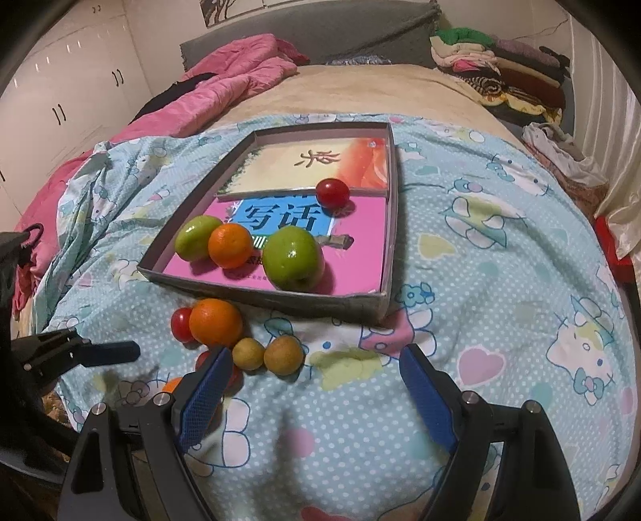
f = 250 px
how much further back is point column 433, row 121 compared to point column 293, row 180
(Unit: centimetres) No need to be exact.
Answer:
8 centimetres.
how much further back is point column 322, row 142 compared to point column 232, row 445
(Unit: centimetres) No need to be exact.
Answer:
18 centimetres.
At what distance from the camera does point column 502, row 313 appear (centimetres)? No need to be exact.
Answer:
14 centimetres.
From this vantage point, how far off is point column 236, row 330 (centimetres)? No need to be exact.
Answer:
16 centimetres.
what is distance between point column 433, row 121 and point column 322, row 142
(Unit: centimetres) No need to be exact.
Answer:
23 centimetres.
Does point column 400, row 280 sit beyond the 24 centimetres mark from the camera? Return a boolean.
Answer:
False
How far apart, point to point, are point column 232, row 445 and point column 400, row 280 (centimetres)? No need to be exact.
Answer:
17 centimetres.
